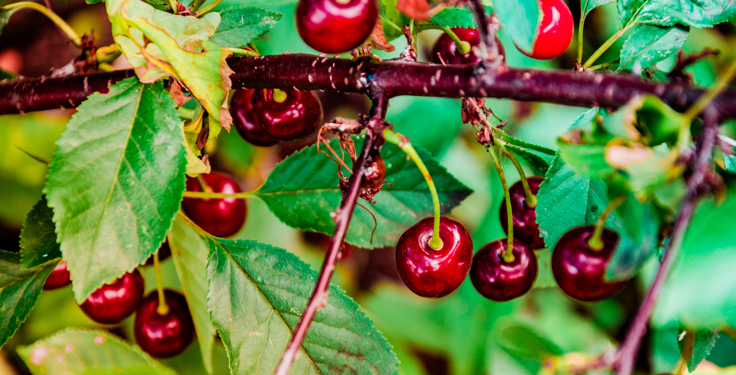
width of the green leaf at column 116, row 181? [mm] Tell me briefly.
Answer: roughly 37 mm
In the real world, how long is the green leaf at column 116, row 181? [mm] Tell me briefly.
Answer: It measures roughly 62 mm.
How much is the width of the cherry at column 433, row 261? [mm] Tell me briefly.
Answer: 22 mm or so.
How much is the distance from the cherry at column 433, row 261 to the green leaf at column 116, row 181? [mm] Tell me briefly.
Answer: About 91 mm, straight-line.
Say the depth of the green leaf at column 116, row 181. [mm] Tell me briefly.
Answer: Around 149 mm.
